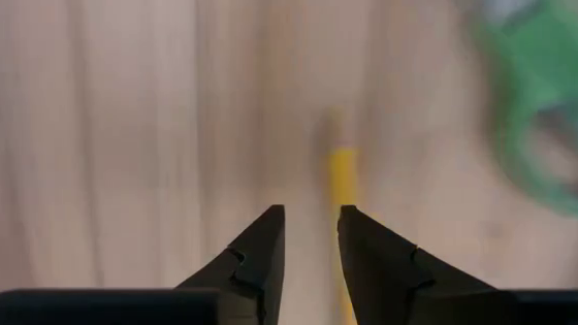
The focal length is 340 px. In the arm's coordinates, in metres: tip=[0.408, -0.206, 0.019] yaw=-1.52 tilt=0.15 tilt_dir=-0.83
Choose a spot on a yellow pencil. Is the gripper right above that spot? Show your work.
Yellow pencil: at (343, 174)
Where the gripper would land: (306, 198)
Offset right in the picture ≈ 0.013 m
Offset up in the picture ≈ 0.009 m
Picture right, in the arm's axes = (cos(yaw), sin(yaw)) = (cos(-1.52), sin(-1.52)) = (0.051, -0.999)
Picture up, in the arm's axes = (-sin(yaw), cos(yaw)) = (0.999, 0.051)
Move = offset right × picture right + offset up × picture up = 0.013 × (0.051, -0.999) + 0.009 × (0.999, 0.051) = (0.010, -0.013) m
New position = tip + move = (0.408, -0.206) + (0.010, -0.013) = (0.418, -0.219) m
Length of the move = √(0.010² + (-0.013)²) = 0.016 m
Lined up (within 0.02 m)? 0.016 < 0.02, so yes
